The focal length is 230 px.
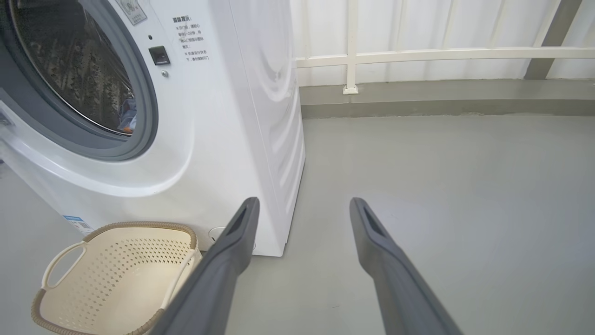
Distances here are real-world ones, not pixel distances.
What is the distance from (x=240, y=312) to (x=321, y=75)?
100.9 cm

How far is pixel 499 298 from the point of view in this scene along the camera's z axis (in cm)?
39.1

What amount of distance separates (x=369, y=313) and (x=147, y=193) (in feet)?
1.543

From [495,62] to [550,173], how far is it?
2.250ft

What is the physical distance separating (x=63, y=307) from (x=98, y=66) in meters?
0.540

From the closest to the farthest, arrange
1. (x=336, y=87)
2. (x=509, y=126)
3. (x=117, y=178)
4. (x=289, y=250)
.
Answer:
(x=117, y=178), (x=289, y=250), (x=509, y=126), (x=336, y=87)

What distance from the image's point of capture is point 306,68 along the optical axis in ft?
3.537

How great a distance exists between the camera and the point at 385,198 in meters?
0.622

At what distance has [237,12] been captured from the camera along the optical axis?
0.275m

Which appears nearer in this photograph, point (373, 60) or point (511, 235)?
point (511, 235)

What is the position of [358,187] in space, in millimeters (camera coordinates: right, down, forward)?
(179, 56, 674)

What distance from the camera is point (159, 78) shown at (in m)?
0.295

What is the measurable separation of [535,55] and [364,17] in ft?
2.382

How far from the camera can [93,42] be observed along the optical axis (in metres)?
0.523

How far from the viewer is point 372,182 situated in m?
0.682

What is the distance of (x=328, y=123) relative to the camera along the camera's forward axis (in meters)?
1.004

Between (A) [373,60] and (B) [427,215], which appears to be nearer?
(B) [427,215]

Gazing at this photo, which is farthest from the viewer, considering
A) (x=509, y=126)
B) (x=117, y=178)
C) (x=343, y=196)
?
(x=509, y=126)

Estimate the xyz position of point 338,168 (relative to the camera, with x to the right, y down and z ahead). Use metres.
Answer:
(0.134, 0.001, 0.754)

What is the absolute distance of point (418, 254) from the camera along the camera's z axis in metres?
0.482

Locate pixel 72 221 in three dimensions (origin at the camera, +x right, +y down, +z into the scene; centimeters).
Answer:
(-57.2, 13.4, 55.2)

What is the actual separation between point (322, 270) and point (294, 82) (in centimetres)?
45.9

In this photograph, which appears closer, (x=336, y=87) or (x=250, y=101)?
(x=250, y=101)
